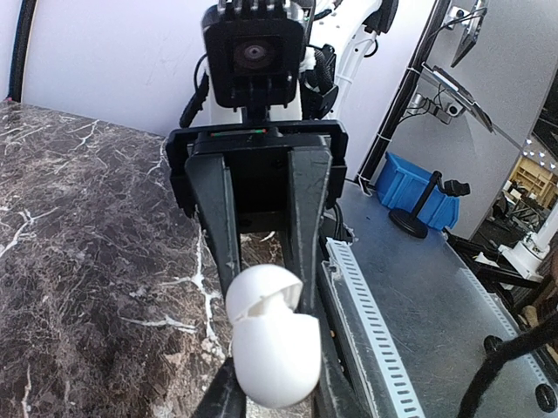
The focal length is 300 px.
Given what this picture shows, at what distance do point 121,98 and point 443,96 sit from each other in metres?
0.91

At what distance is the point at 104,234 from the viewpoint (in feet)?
1.03

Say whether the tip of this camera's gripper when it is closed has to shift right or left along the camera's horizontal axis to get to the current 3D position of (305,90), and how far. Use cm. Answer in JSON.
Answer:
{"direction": "right", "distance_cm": 2.7}

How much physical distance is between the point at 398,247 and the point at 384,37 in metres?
0.51

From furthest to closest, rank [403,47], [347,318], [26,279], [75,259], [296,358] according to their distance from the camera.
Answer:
[403,47] → [347,318] → [75,259] → [26,279] → [296,358]

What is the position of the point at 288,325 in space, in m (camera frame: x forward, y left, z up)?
(0.069, -0.004, -0.028)

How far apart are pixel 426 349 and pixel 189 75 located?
0.71m

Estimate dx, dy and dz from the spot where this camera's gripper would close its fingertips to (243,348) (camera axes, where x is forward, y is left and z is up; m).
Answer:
(-0.024, 0.009, 0.020)

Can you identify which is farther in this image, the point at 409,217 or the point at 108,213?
the point at 409,217

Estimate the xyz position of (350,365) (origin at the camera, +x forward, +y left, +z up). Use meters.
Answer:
(0.278, -0.083, -0.163)

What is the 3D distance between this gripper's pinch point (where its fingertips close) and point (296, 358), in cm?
3.2

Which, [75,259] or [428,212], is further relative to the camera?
[428,212]

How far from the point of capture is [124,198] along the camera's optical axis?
388 millimetres

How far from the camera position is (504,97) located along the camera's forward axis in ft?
2.85

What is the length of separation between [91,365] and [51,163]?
35.0cm

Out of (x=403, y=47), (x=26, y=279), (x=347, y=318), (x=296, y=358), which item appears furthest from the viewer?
(x=403, y=47)

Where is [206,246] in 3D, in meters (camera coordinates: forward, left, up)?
(0.368, 0.082, -0.046)

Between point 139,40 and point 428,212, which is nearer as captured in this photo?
point 139,40

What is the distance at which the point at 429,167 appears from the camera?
3.310 feet

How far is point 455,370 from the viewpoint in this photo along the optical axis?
30.4 centimetres

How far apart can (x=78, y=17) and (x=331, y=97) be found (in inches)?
27.19

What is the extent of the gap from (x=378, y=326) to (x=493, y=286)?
0.47 m

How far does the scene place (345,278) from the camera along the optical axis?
410mm

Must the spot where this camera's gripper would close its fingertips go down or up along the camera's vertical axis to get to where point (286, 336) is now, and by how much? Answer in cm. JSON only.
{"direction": "up", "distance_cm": 2.4}

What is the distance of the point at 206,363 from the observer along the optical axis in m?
0.23

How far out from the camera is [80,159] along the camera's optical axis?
0.43 metres

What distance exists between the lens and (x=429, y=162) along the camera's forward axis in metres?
1.00
